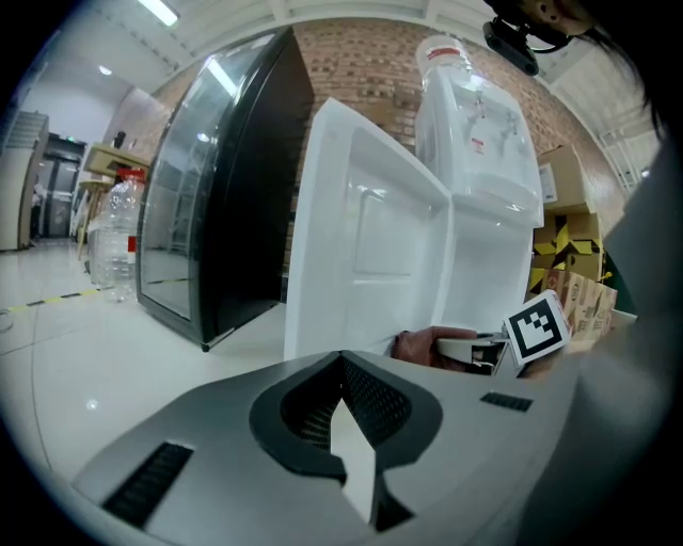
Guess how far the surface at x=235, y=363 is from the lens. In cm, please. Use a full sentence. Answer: By my estimate, the surface at x=235, y=363 is 27.7 cm from the camera.
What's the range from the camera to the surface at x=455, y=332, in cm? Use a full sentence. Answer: The surface at x=455, y=332 appears at a camera distance of 23.1 cm.
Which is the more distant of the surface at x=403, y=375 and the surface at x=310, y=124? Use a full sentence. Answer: Of the surface at x=403, y=375 and the surface at x=310, y=124, the more distant from the viewpoint is the surface at x=310, y=124.
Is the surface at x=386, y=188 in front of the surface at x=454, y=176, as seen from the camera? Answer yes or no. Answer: Yes
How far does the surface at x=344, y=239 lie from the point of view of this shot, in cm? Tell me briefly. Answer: The surface at x=344, y=239 is at a depth of 17.6 cm.
